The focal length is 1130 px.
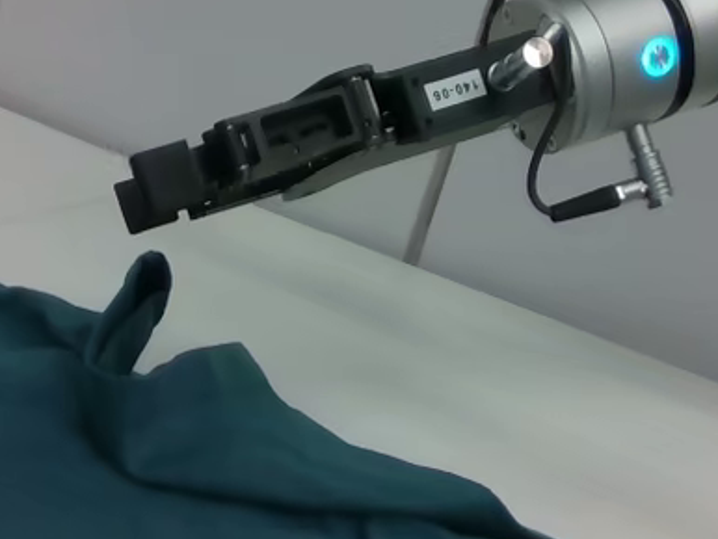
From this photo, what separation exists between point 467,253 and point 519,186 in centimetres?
6.1

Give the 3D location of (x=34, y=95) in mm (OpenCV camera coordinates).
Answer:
(-263, -141, 904)

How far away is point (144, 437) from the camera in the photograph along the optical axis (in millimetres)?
417

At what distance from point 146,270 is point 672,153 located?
1.375 feet

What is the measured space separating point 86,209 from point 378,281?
19.9 centimetres

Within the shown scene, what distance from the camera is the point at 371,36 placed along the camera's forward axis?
80.9cm

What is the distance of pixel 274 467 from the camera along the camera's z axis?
1.370ft

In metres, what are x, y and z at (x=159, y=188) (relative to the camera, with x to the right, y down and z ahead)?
(-0.070, -0.029, 0.394)

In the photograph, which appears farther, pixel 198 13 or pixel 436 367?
pixel 198 13

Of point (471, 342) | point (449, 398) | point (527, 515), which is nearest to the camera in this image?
point (527, 515)

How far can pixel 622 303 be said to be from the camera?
2.629 feet

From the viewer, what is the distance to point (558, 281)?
810 millimetres

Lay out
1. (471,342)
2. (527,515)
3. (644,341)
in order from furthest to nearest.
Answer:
(644,341)
(471,342)
(527,515)

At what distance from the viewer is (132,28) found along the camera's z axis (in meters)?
0.864

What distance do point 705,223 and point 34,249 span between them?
43.7 cm

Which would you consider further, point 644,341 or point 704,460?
point 644,341

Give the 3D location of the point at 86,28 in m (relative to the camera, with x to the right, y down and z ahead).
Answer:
(-0.213, -0.189, 0.876)

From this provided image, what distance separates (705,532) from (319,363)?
0.199 metres

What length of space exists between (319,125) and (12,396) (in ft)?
0.523

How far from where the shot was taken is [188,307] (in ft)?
1.991

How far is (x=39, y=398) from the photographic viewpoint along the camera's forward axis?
43.5cm

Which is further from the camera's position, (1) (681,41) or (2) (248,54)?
(2) (248,54)

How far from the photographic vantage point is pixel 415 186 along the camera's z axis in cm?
82.4
